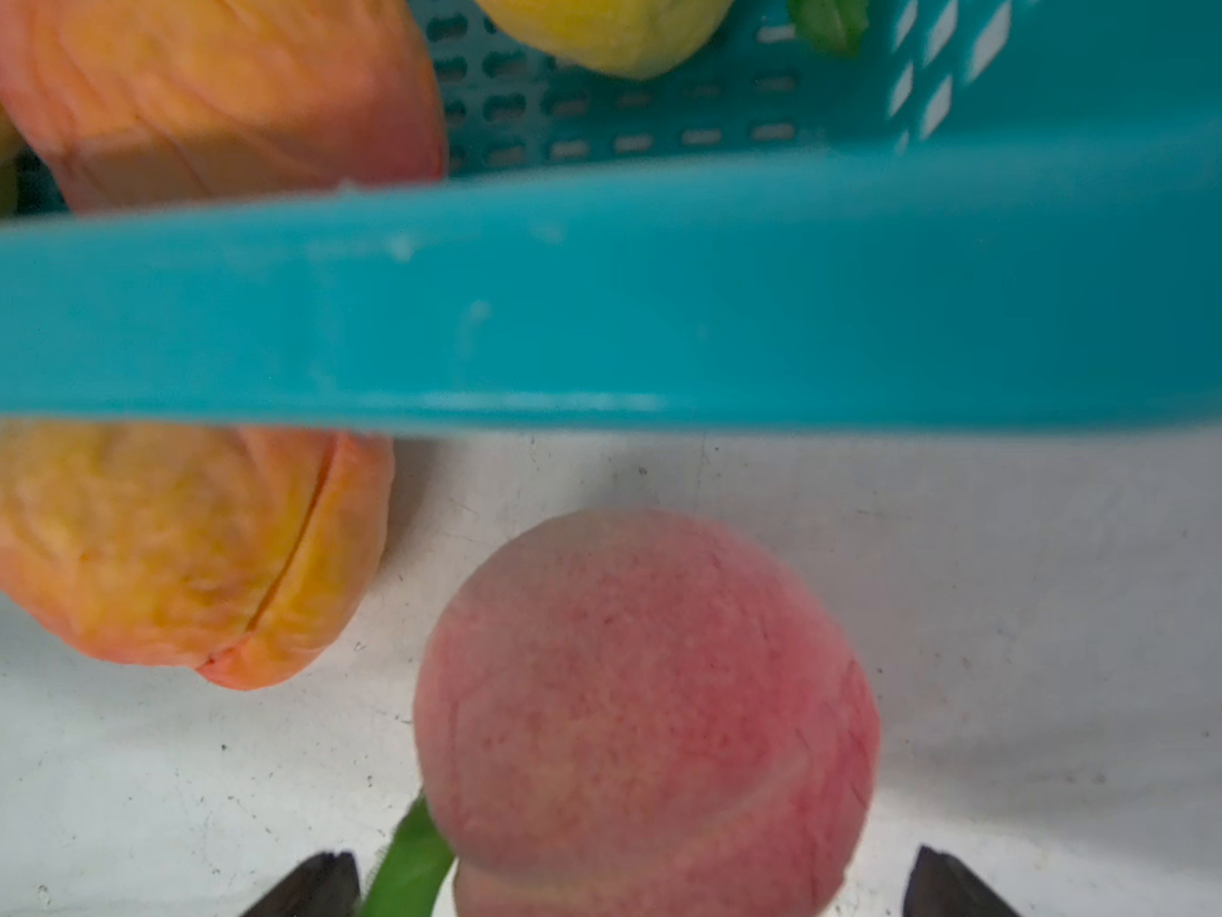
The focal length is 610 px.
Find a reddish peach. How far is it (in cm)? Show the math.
Location: (646, 713)
Opposite edges: (430, 806), (871, 696)
Apparent size = sqrt((871 - 430)**2 + (806 - 696)**2) = 455 px
True size ~ 6.4 cm
Distance = focal length * true size / apparent size = 610 * 6.4 / 455 = 8.6 cm
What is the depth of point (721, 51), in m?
0.128
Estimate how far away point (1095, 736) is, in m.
0.120
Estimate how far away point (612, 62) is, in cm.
11.1
